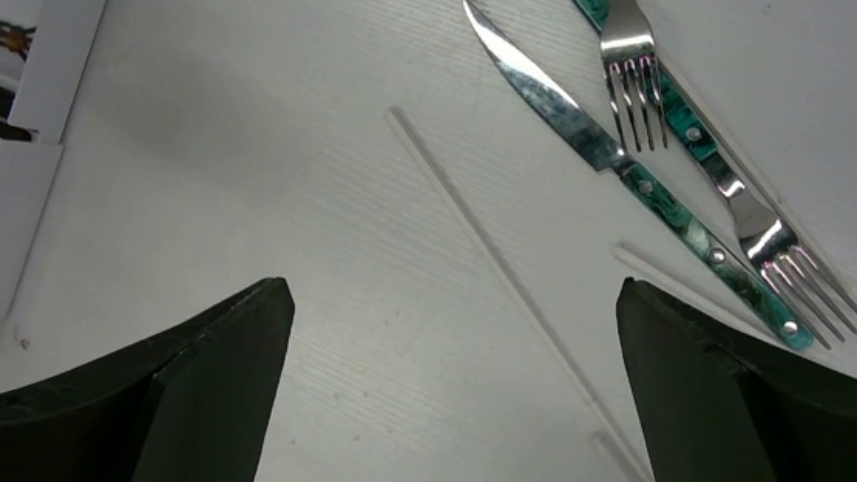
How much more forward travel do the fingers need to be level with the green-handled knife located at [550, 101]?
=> 15.9 centimeters
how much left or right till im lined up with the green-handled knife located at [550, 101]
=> 4.9 centimeters to the right
